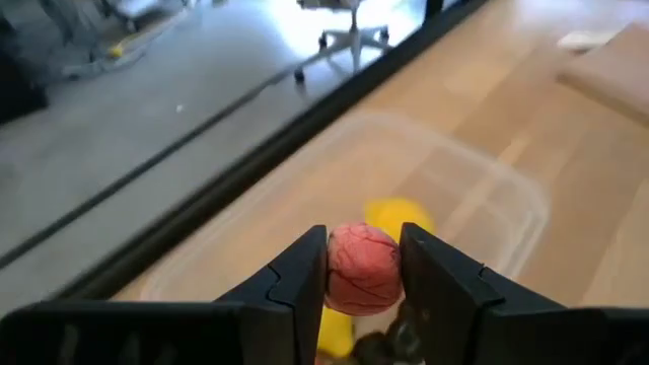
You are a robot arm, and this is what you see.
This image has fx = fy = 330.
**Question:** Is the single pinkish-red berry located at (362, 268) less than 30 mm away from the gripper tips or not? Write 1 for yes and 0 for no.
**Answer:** 1

